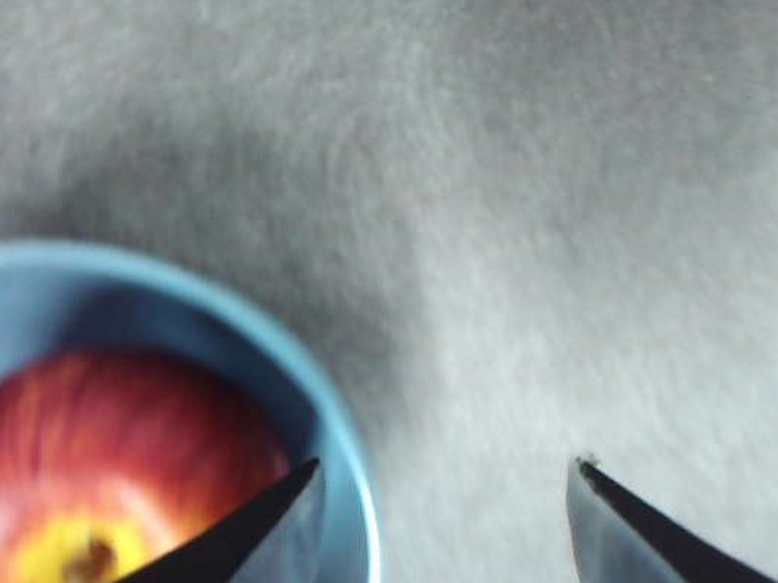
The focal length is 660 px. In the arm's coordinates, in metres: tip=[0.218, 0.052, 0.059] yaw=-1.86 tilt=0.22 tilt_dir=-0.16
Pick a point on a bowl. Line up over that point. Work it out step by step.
Bowl: at (343, 483)
Where the gripper would land: (455, 410)
Offset right in the picture ≈ -0.026 m
Offset up in the picture ≈ -0.010 m
Picture right, in the arm's axes = (cos(yaw), sin(yaw)) = (cos(-1.86), sin(-1.86)) = (-0.285, -0.958)
Picture up, in the arm's axes = (-sin(yaw), cos(yaw)) = (0.958, -0.285)
Move = offset right × picture right + offset up × picture up = -0.026 × (-0.285, -0.958) + (-0.010) × (0.958, -0.285) = (-0.002, 0.028) m
New position = tip + move = (0.218, 0.052) + (-0.002, 0.028) = (0.216, 0.080) m
Distance to move = √((-0.002)² + 0.028²) = 0.028 m
Lined up before the move (within 0.02 m)? 0.028 ≥ 0.02, so no
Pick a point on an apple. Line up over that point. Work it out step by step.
Apple: at (102, 467)
Where the gripper would land: (455, 410)
Offset right in the picture ≈ -0.065 m
Offset up in the picture ≈ 0.004 m
Picture right, in the arm's axes = (cos(yaw), sin(yaw)) = (cos(-1.86), sin(-1.86)) = (-0.285, -0.958)
Picture up, in the arm's axes = (-sin(yaw), cos(yaw)) = (0.958, -0.285)
Move = offset right × picture right + offset up × picture up = -0.065 × (-0.285, -0.958) + 0.004 × (0.958, -0.285) = (0.022, 0.061) m
New position = tip + move = (0.218, 0.052) + (0.022, 0.061) = (0.240, 0.113) m
Distance to move = √(0.022² + 0.061²) = 0.065 m
Lined up before the move (within 0.02 m)? 0.065 ≥ 0.02, so no
